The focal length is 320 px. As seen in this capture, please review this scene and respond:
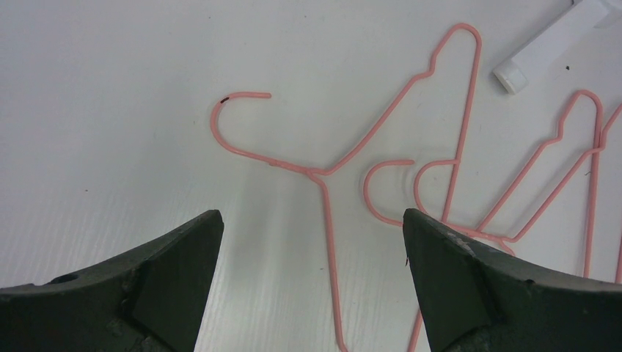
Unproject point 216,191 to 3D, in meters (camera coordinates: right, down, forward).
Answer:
(-0.078, 0.012, 0.249)

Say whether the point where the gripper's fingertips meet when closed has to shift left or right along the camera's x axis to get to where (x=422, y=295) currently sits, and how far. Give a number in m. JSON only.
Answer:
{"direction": "right", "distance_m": 0.043}

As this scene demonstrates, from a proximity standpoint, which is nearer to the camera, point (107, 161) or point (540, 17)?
point (107, 161)

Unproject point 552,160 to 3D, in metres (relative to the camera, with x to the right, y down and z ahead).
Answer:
(0.234, -0.016, 0.310)

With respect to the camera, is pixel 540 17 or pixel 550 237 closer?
pixel 550 237

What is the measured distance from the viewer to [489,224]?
28.5cm

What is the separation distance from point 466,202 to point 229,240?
0.685ft

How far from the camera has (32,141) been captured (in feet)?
0.762

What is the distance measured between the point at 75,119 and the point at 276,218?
0.171m

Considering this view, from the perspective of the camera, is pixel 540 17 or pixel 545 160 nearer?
pixel 545 160

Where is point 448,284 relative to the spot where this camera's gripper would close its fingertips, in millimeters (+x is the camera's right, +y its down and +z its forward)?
(44, 15, -50)

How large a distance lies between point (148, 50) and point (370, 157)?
0.675ft

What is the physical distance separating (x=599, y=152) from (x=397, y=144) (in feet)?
0.715

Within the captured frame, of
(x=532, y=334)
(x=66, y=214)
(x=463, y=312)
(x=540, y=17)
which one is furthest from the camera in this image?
(x=540, y=17)

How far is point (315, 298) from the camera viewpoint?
9.74 inches

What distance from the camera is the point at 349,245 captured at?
259 millimetres

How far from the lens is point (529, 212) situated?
0.968ft

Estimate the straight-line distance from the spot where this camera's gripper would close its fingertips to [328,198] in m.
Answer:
0.113

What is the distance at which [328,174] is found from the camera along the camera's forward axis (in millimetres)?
265

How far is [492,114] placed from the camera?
1.008 ft

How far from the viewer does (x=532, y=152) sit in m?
0.308

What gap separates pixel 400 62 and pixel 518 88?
0.371 feet

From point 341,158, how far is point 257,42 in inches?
4.97

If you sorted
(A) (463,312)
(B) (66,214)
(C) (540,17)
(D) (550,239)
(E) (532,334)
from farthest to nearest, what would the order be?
(C) (540,17)
(D) (550,239)
(B) (66,214)
(A) (463,312)
(E) (532,334)

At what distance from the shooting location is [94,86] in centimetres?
24.7

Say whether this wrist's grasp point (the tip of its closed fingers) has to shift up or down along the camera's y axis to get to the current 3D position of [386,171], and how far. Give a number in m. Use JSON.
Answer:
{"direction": "up", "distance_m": 0.024}

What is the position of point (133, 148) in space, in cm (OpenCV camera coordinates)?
(-14.1, -2.2, 24.4)
